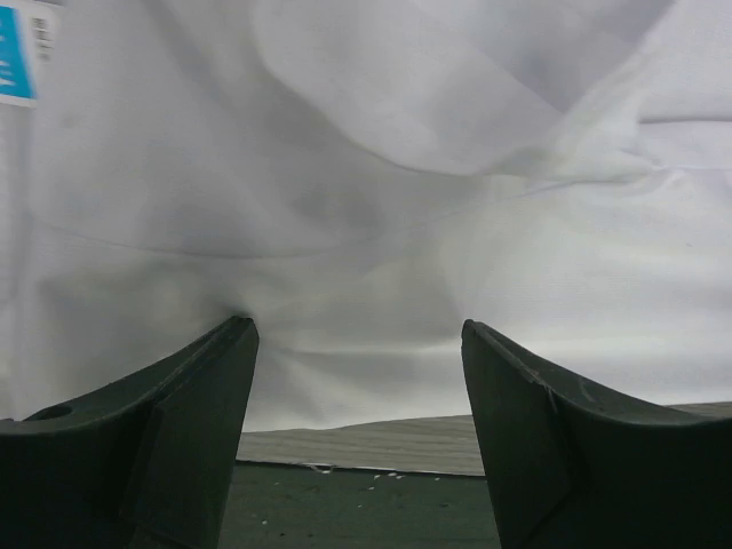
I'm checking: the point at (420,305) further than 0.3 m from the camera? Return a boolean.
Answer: False
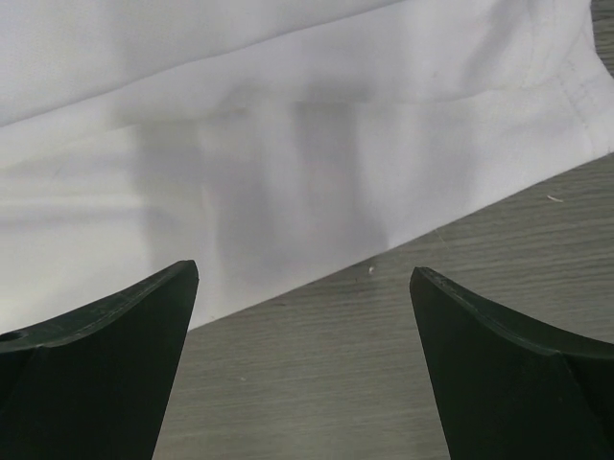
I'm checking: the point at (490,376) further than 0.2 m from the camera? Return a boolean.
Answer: False
